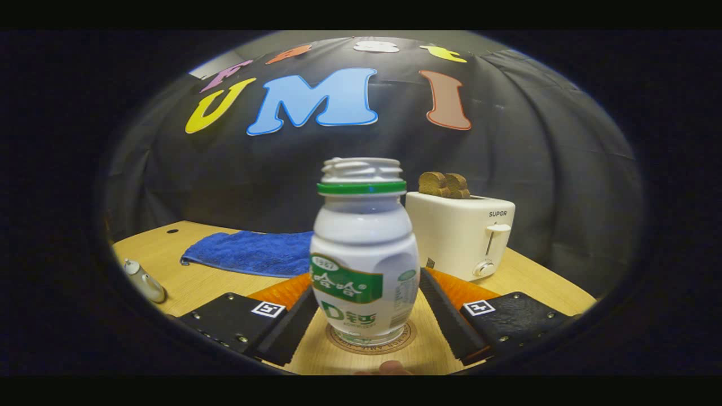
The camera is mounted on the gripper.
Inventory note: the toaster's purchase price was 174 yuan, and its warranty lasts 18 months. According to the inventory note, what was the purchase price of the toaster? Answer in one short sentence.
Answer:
The toaster's purchase price was 174 yuan.
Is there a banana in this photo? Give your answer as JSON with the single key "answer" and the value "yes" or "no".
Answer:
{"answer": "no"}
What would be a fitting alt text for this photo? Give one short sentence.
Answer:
A white bottle with a green label stands between two gripper jaws, with a toaster and colourful letters behind it.
I'd like the distance from the camera to the surface at (457, 264). Report lengths in inches. Say it as you would aloud.
Answer:
Eight inches
From this vantage point, how far off is the uncapped bottle near (364, 254), in inches? Say it as you would aloud.
Answer:
Three inches
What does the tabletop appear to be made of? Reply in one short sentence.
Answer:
The tabletop appears to be made of light-coloured wood.
Estimate the distance between the camera and the surface at (378, 220). Report lengths in inches. Say it as you would aloud.
Answer:
Three inches
